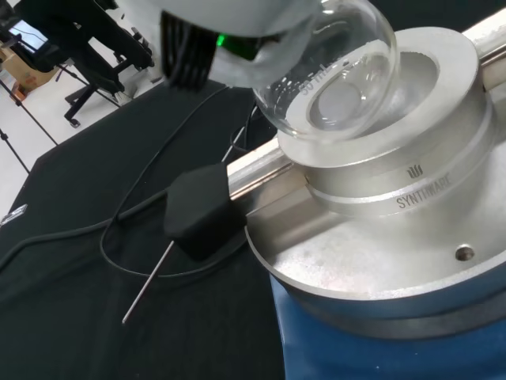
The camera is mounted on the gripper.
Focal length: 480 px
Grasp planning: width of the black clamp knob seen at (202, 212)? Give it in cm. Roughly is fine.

3

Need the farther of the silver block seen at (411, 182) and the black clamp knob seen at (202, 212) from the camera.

black clamp knob

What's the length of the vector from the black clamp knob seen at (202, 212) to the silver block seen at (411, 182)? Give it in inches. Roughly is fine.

3

